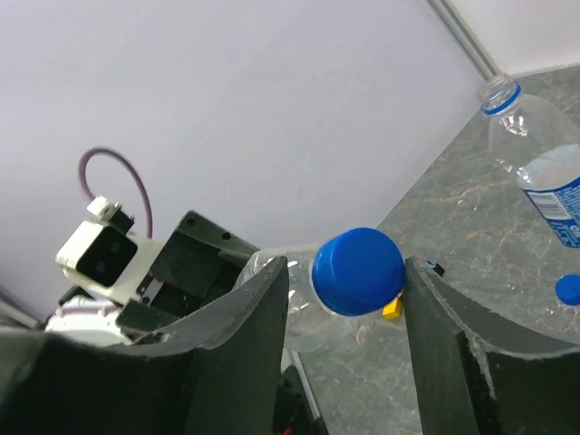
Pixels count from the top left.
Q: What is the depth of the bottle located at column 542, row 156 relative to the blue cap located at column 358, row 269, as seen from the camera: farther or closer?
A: farther
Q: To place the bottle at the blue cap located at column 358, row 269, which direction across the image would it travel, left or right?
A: left
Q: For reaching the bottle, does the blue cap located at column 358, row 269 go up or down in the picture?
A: up
